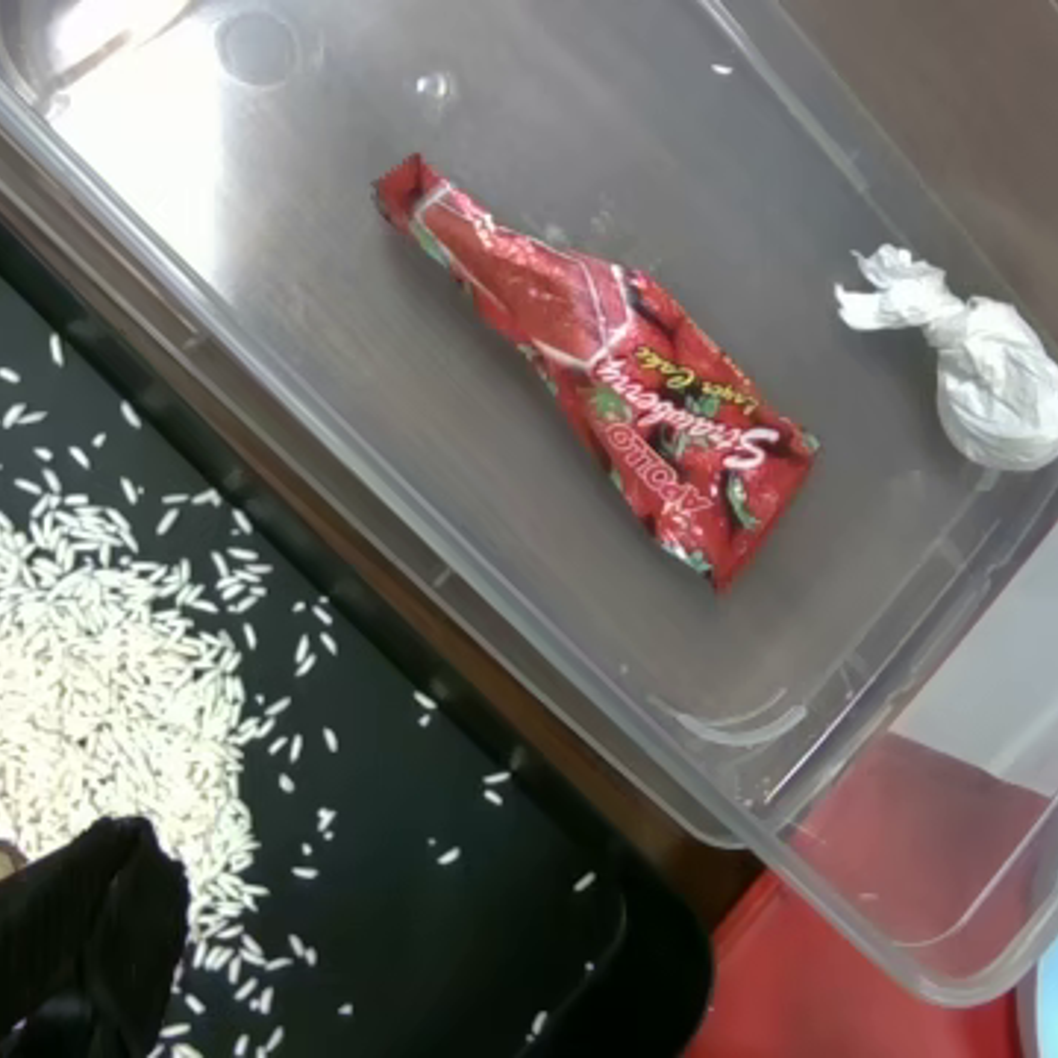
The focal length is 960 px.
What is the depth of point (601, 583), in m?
0.27
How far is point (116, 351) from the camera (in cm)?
22.1
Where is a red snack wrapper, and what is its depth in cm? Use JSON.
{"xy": [706, 454], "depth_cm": 26.0}
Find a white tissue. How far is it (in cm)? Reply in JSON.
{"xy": [1006, 415], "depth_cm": 27.3}
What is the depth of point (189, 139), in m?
0.24
